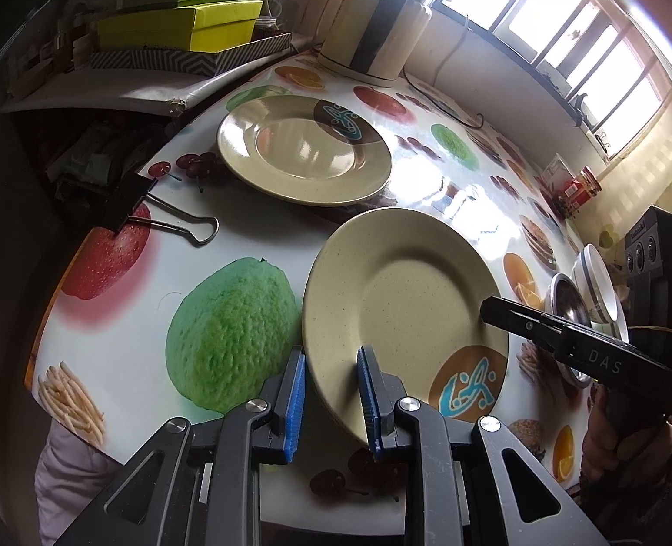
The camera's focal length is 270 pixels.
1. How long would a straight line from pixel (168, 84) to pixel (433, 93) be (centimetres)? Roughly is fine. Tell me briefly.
Close to 51 cm.
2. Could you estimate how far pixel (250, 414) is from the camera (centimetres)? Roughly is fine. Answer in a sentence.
The camera is 7 cm from pixel (250, 414).
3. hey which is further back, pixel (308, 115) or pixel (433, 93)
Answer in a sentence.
It's pixel (433, 93).
